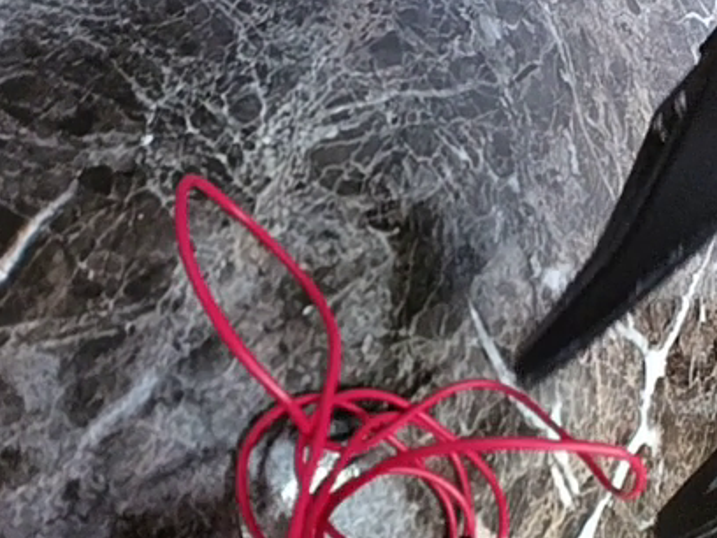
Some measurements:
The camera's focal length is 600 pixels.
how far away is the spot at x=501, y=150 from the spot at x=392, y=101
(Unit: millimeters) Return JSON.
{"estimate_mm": 40}

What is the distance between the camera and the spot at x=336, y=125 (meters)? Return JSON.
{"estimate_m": 0.134}

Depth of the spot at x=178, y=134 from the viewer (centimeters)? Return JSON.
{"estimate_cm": 11.1}

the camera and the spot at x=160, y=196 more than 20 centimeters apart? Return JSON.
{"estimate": false}

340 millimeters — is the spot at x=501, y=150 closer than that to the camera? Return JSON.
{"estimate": true}

